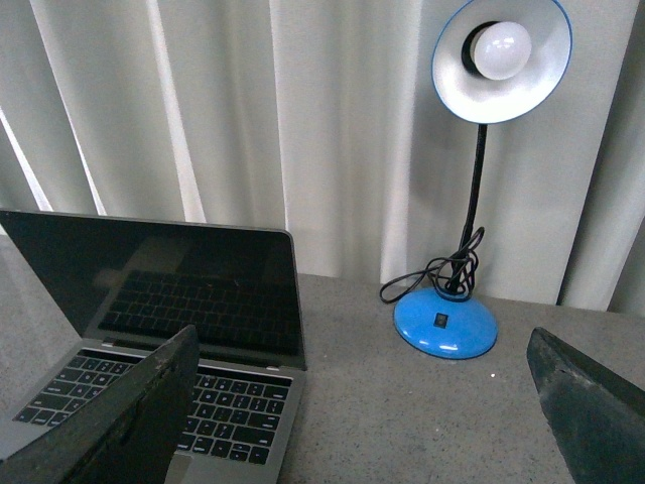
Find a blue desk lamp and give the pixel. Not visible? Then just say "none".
<445, 325>
